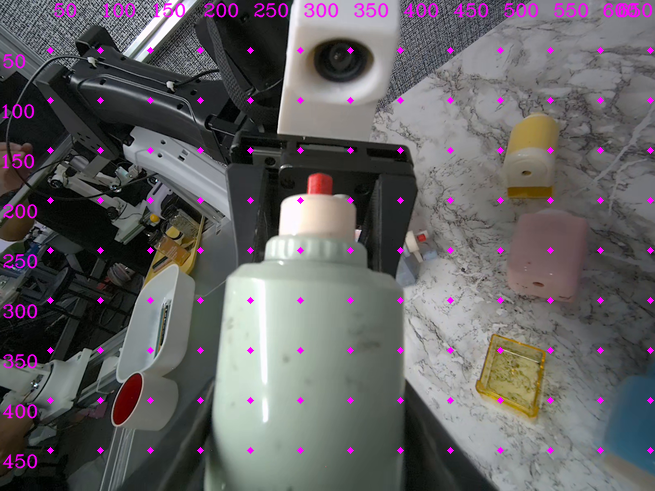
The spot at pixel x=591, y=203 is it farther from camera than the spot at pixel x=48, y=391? No.
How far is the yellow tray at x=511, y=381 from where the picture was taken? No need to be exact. 31cm.
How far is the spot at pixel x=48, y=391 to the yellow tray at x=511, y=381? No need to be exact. 102cm.
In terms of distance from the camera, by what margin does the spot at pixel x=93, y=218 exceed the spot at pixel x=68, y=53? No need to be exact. 62cm.
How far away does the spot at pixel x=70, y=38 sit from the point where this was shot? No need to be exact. 48cm.
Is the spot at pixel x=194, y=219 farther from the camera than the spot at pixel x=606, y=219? Yes.
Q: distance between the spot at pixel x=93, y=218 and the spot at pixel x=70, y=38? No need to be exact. 87cm.
